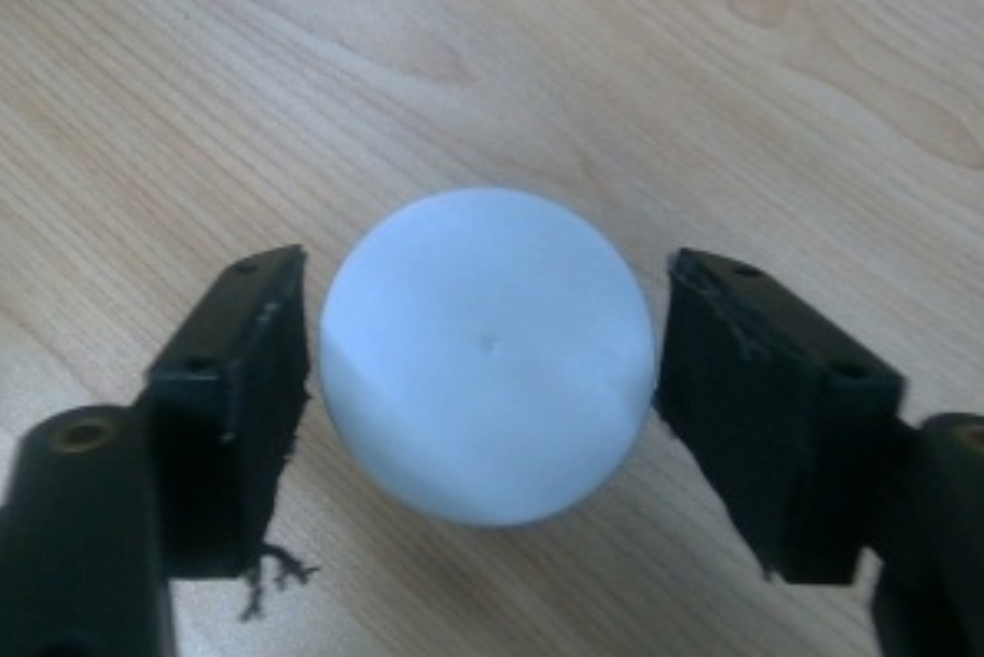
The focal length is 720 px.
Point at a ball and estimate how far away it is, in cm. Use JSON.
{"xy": [483, 420], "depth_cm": 7.1}
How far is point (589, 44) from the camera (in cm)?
15.4
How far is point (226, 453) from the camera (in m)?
0.069
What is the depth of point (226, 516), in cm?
7.0
